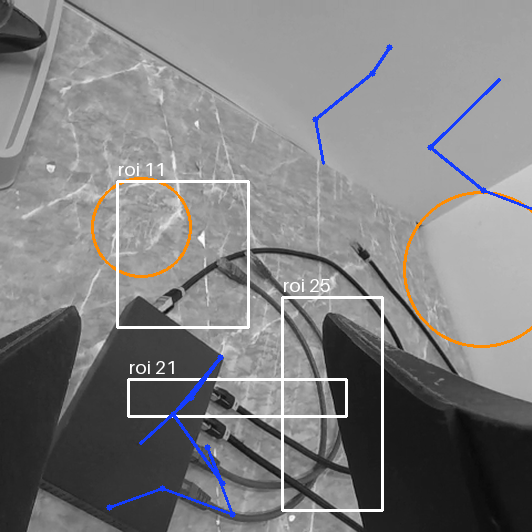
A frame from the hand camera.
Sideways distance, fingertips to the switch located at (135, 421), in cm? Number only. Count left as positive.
+5.5
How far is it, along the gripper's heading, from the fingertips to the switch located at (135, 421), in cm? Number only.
3.4
